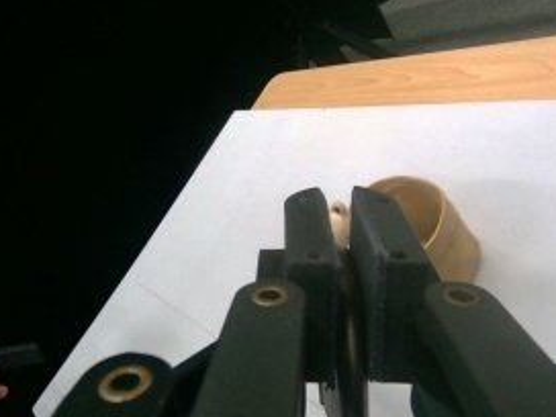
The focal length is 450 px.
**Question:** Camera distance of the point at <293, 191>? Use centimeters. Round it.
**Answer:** 50 cm

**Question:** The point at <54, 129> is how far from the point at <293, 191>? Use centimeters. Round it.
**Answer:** 85 cm

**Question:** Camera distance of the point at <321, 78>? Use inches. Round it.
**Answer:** 25 in

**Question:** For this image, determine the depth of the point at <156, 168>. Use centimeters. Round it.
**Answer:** 130 cm

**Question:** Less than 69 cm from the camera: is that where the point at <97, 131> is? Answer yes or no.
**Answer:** no

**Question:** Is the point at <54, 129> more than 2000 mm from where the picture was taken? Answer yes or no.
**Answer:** no

